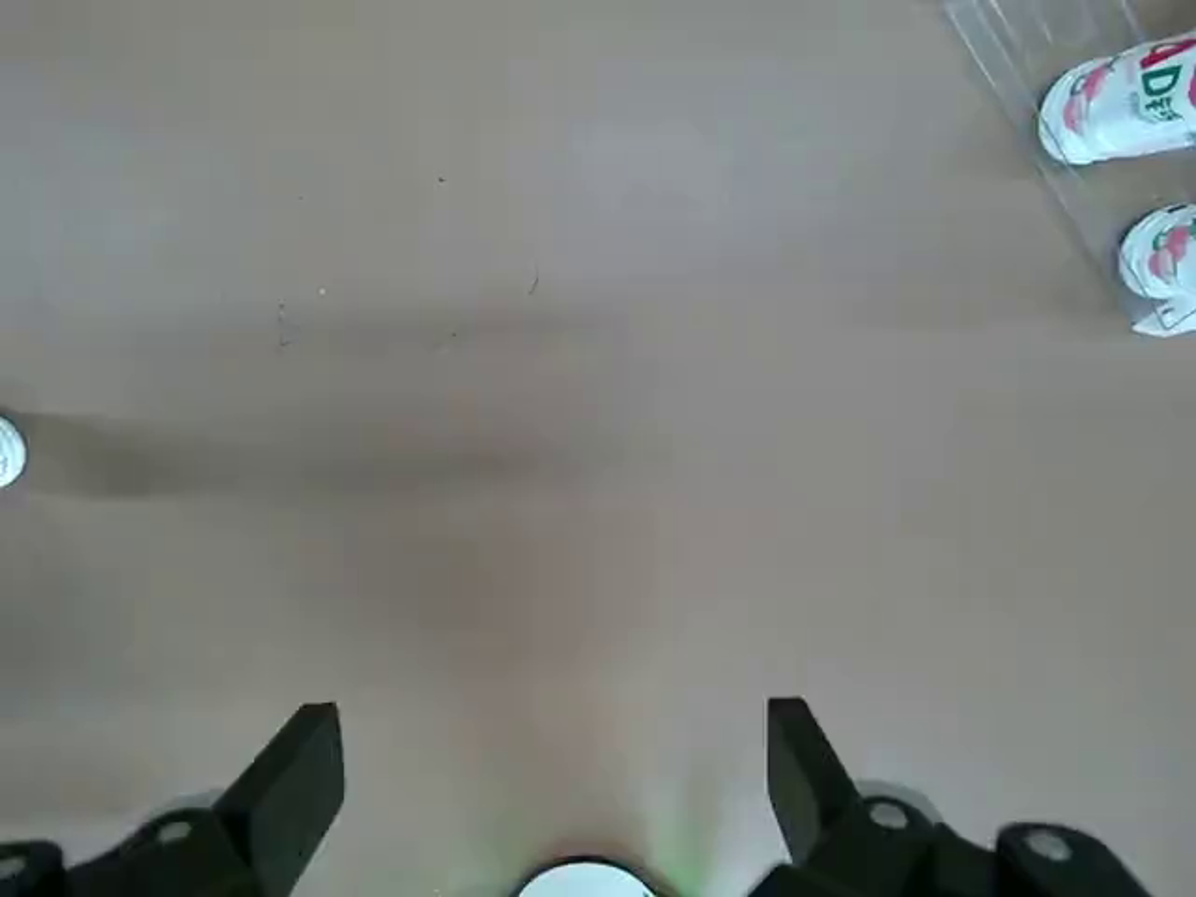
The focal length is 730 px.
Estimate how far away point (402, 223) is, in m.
0.528
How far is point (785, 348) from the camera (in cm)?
55.8
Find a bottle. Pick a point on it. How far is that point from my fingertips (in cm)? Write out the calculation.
Where the fingertips would meet: at (561, 705), depth: about 15.6 cm
Bottle: at (1127, 103), depth: about 42.8 cm
Ahead = object depth - fingertip depth = 42.8 - 15.6 = 27.2 cm
Right of the fingertips: about 32.2 cm
Down from the fingertips: about -26.2 cm
Distance = sqrt(ahead^2 + right^2 + down^2) = sqrt(27.2^2 + 32.2^2 + (-26.2)^2) = 49.6 cm
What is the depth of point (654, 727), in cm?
65.8
